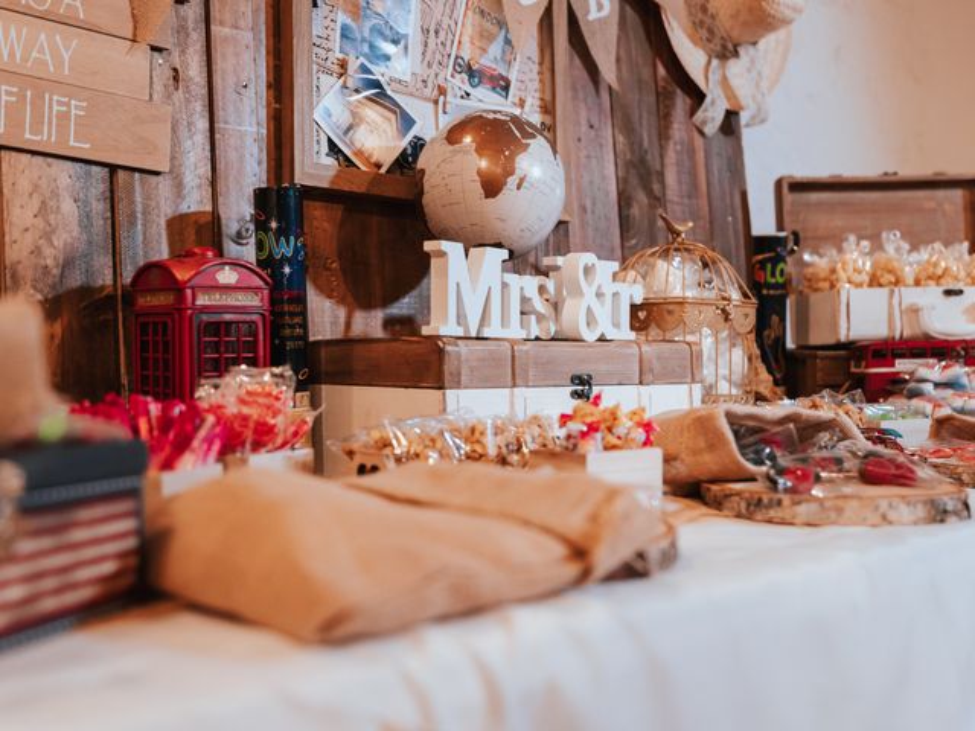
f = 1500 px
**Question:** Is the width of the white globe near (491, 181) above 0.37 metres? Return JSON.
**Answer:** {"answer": false}

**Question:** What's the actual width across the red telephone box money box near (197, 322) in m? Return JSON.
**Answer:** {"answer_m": 0.14}

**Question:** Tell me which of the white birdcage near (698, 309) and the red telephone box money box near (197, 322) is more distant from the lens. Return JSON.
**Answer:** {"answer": "white birdcage"}

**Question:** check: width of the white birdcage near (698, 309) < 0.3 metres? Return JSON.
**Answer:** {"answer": true}

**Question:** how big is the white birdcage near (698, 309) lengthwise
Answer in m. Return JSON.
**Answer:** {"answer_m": 0.24}

